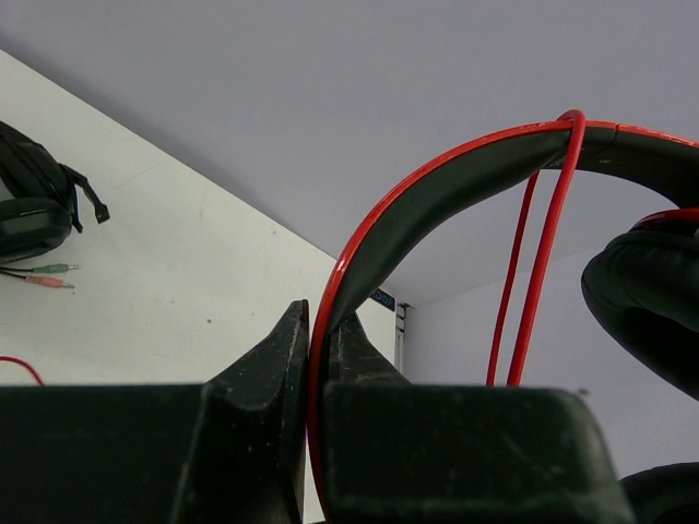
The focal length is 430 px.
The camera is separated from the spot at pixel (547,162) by 13 centimeters.
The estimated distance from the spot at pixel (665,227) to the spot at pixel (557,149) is 5 centimeters.
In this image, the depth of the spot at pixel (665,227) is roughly 14 centimeters.
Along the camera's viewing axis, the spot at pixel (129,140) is 59 centimeters out.
